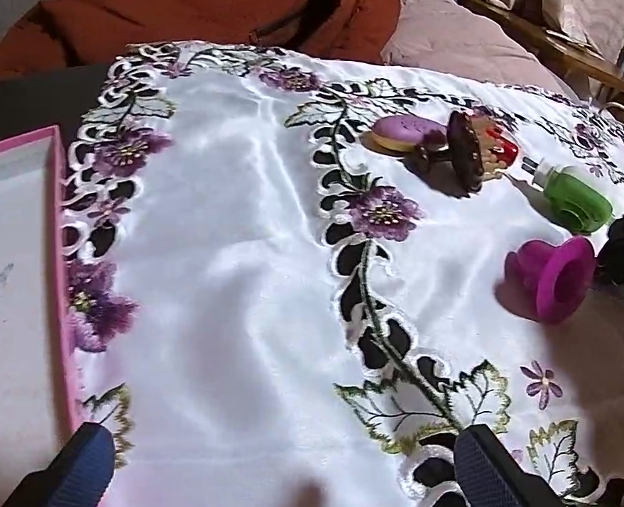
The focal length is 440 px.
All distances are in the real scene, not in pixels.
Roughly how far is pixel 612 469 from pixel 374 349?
15.4 cm

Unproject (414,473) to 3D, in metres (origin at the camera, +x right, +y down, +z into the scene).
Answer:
(0.047, 0.094, 0.170)

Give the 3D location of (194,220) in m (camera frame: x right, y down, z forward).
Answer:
(-0.069, -0.020, 0.252)

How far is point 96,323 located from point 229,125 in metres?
0.201

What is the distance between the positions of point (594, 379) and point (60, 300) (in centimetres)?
29.0

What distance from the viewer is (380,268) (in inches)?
9.63

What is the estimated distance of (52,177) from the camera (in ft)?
0.865

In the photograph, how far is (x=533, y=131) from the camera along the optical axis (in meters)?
0.479

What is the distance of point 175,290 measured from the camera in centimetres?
21.3

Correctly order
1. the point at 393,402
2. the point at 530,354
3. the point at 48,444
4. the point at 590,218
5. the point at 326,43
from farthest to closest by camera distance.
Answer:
the point at 326,43 > the point at 590,218 > the point at 530,354 > the point at 393,402 > the point at 48,444

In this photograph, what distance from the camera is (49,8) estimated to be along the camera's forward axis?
0.606m

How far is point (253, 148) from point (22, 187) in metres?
0.172

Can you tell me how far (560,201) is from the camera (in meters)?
0.335

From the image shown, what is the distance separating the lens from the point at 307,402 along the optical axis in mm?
183

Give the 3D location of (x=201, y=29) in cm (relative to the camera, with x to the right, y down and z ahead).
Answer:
(-16.7, -36.0, 61.2)

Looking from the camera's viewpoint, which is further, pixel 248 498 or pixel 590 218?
pixel 590 218

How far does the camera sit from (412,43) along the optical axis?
0.702m

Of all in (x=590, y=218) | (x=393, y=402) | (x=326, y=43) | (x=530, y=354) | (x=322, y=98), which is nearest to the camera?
(x=393, y=402)

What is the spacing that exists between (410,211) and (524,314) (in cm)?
10.1

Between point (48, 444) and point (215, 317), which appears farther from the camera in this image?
point (215, 317)

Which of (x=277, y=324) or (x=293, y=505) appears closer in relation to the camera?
(x=293, y=505)

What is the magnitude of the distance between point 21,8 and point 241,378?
99.4 cm

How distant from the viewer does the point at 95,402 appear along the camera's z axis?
16.2 cm
